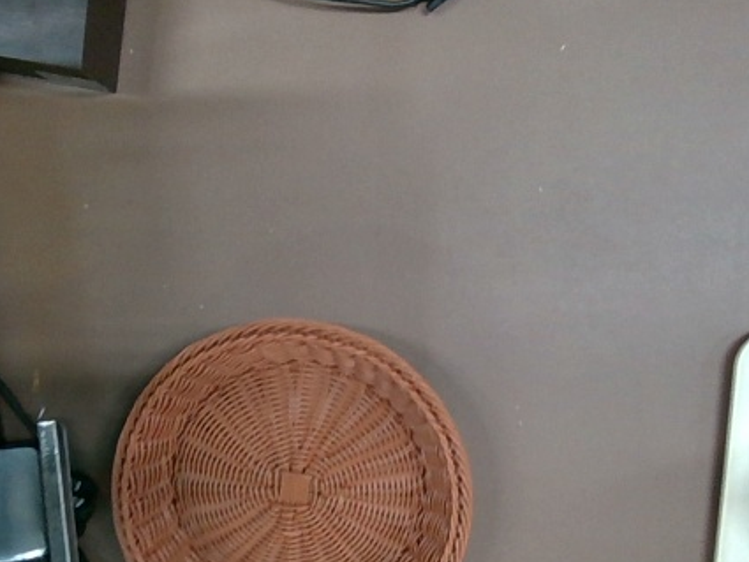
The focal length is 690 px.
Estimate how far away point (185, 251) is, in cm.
58.1
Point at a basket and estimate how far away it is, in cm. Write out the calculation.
Location: (295, 492)
Opposite edges: (113, 495), (471, 495)
Size in pixels = 471 - 113 = 358 px
Physical size ≈ 29.0 cm
Distance = focal length * physical size / size in pixels = 690 * 29.0 / 358 = 55.9 cm
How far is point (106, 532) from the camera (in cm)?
61.8
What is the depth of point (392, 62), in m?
0.55
